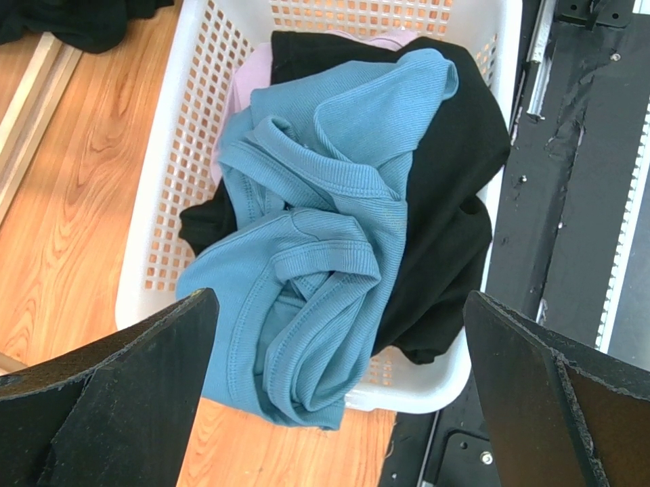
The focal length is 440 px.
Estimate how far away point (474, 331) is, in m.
0.136
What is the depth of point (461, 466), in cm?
39.0
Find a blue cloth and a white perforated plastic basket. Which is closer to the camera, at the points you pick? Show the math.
Blue cloth: pixel (319, 143), depth ≈ 28.0 cm
White perforated plastic basket: pixel (223, 26), depth ≈ 39.0 cm
Depths: 28.0 < 39.0
Answer: blue cloth
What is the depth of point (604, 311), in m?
0.400
